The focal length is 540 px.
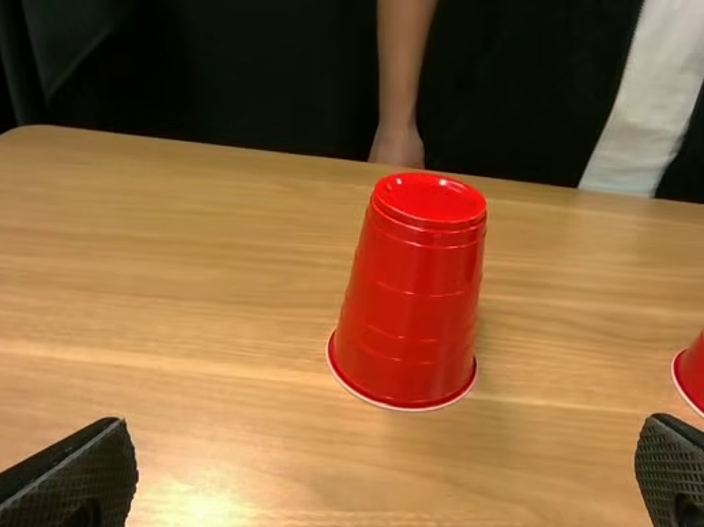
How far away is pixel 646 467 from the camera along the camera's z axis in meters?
0.08

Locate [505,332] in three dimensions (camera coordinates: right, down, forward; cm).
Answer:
(10.8, 4.9, 37.0)

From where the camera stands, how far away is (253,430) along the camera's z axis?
0.28 meters

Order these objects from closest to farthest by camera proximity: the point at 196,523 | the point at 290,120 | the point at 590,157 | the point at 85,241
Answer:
the point at 196,523, the point at 85,241, the point at 590,157, the point at 290,120

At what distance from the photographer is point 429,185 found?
0.29 meters

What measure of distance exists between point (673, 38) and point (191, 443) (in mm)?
609

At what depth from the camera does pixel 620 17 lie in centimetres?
54.2

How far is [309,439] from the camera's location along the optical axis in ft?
0.92

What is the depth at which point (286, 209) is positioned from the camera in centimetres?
49.8

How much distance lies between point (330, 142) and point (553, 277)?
35.4 cm

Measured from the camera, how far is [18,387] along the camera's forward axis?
294mm

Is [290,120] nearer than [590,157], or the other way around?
[590,157]

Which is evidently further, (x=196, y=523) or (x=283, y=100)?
(x=283, y=100)

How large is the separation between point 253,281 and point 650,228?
41.2 cm

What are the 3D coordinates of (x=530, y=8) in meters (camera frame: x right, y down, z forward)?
(0.189, -0.270, 0.553)

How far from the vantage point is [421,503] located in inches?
9.93

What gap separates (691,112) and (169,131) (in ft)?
2.08

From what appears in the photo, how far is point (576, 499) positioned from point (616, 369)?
0.383 feet

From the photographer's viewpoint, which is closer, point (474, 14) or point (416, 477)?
point (416, 477)

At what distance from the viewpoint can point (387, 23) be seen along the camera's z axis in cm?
60.2

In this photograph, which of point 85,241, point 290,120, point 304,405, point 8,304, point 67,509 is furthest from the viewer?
point 290,120

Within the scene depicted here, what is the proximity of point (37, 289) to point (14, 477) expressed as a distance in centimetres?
34.4

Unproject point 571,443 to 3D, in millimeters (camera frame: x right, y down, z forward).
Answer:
(123, 101, 290)
